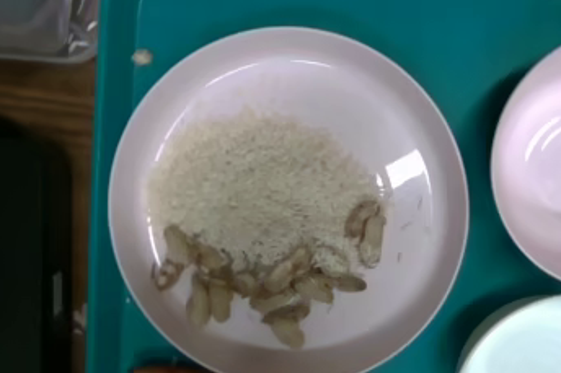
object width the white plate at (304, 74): 18.7 centimetres
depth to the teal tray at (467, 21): 27.7 centimetres
